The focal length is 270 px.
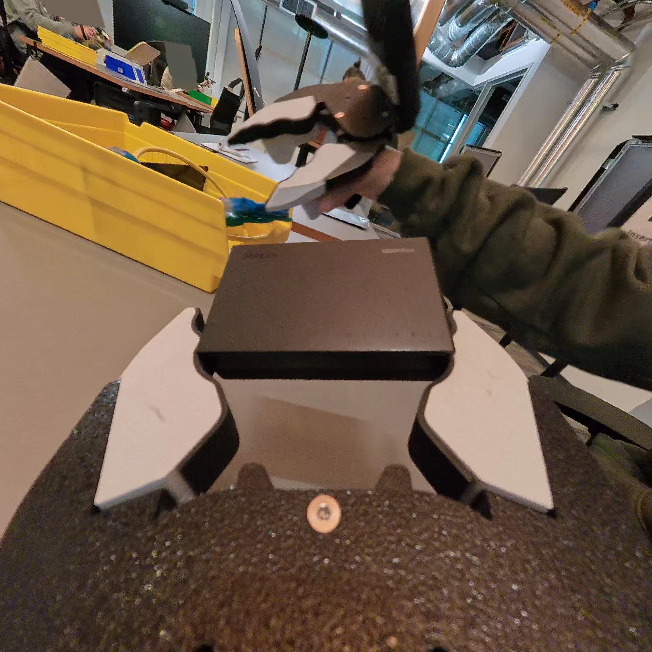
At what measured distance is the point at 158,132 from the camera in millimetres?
410

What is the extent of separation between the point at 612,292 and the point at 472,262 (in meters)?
0.136

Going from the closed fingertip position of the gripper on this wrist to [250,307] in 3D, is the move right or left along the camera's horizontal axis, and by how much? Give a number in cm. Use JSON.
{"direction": "left", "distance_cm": 2.6}

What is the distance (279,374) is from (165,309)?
0.683 ft

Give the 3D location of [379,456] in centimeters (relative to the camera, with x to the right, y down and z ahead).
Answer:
(4.1, 10.1, 21.2)

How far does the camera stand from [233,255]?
4.48 inches

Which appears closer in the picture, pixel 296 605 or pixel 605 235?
pixel 296 605

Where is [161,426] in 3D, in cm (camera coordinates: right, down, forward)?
(-4.1, 2.5, 6.8)

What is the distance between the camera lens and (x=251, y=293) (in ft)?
0.331

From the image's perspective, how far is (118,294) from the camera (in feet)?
0.820

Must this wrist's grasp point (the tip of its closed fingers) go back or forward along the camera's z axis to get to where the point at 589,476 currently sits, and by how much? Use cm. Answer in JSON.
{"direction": "back", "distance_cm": 8.5}

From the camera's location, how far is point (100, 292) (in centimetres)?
24.3

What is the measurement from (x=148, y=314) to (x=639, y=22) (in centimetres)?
495.7

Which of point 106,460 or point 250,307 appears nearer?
point 106,460

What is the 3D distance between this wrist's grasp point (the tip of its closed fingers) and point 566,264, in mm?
300

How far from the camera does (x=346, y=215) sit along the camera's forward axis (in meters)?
0.839

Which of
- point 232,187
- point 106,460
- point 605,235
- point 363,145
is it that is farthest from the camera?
point 232,187

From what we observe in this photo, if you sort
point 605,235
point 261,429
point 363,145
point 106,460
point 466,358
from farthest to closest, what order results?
point 605,235, point 363,145, point 261,429, point 466,358, point 106,460

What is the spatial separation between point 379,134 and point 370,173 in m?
0.048

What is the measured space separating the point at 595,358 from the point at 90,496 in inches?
17.03

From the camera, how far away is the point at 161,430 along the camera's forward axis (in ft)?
0.221

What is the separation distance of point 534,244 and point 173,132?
117.8 centimetres

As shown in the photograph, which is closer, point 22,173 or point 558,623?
point 558,623

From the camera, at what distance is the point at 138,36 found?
16.149 feet

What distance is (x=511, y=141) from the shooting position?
3.268 m

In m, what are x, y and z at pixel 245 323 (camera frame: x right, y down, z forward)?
(-0.028, -0.001, 0.094)

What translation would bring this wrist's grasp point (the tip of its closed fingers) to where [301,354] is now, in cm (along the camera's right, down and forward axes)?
(-0.7, 2.0, -5.5)
